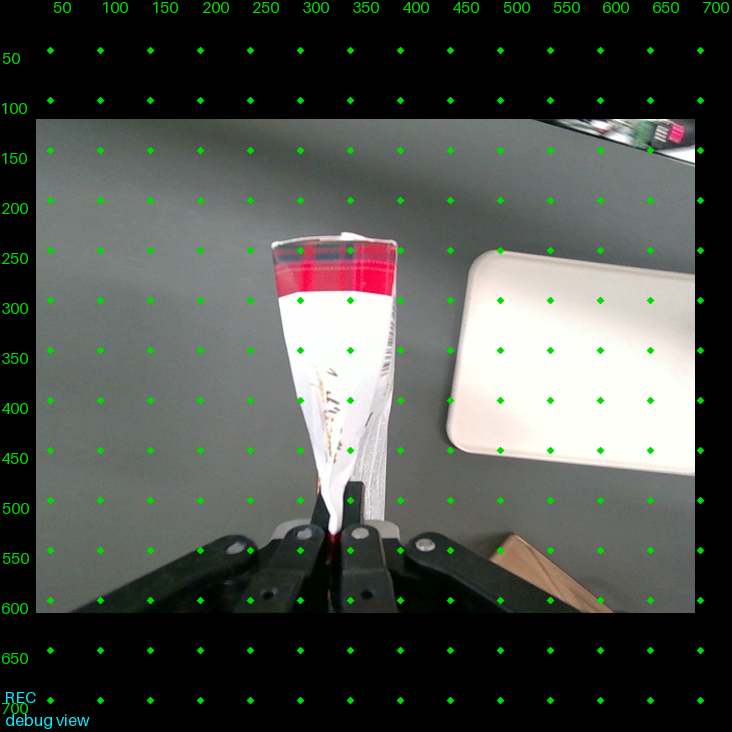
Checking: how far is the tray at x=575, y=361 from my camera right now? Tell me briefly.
53.0 cm from the camera.
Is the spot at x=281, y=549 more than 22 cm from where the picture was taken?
no
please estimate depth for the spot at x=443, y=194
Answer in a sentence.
That's 49.4 cm.
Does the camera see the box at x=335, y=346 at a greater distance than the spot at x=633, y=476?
no
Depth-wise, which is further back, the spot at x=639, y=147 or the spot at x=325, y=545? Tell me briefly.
The spot at x=639, y=147, by depth.
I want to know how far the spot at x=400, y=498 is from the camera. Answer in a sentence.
The spot at x=400, y=498 sits about 56.2 cm away.
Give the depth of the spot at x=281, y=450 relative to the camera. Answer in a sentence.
I'd estimate 54.7 cm.
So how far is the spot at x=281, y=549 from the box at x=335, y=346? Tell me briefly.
Roughly 6.4 cm in a straight line.
